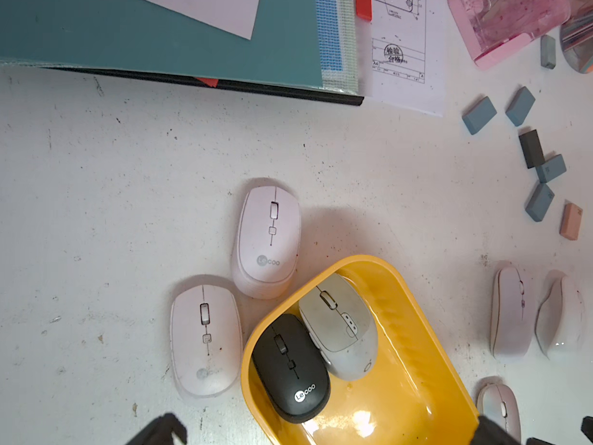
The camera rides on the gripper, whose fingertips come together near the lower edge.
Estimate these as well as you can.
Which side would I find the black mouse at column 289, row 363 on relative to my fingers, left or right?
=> The answer is left.
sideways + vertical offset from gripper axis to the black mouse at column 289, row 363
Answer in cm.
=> Move the gripper 2.9 centimeters left and 12.8 centimeters down.
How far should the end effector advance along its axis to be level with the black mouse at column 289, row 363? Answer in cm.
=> About 16.0 centimeters along the axis.
